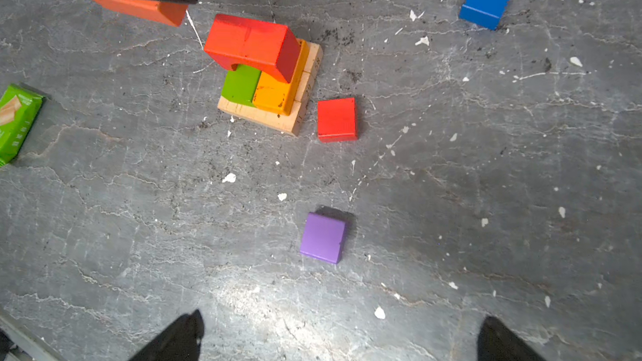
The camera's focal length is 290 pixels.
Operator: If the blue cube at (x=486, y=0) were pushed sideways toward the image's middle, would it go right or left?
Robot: left
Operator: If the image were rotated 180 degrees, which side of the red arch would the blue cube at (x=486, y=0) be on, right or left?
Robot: left
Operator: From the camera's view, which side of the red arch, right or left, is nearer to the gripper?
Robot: right
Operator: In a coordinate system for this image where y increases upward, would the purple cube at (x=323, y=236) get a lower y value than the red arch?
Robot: yes
